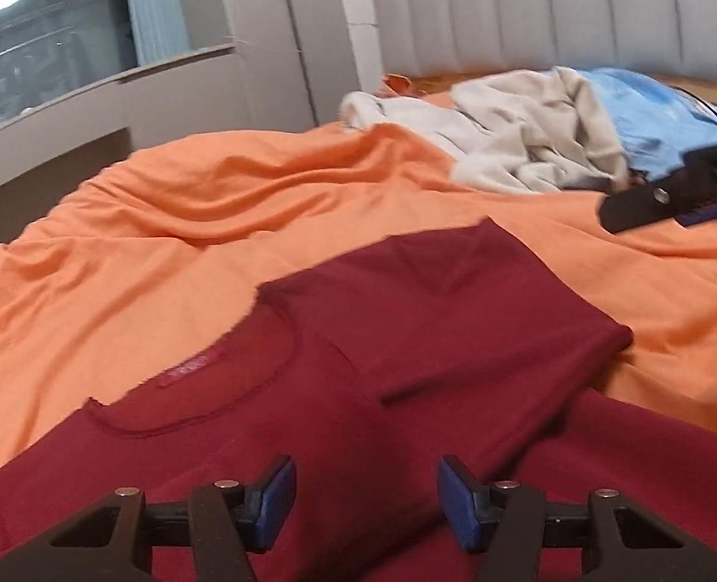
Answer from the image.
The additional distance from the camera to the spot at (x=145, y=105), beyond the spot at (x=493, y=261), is 107.6 cm.
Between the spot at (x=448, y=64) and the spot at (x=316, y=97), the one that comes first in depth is the spot at (x=448, y=64).
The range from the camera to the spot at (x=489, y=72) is 109.3 cm.
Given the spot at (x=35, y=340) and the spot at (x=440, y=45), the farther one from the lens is the spot at (x=440, y=45).
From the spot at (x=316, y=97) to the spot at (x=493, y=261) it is 170.3 cm.
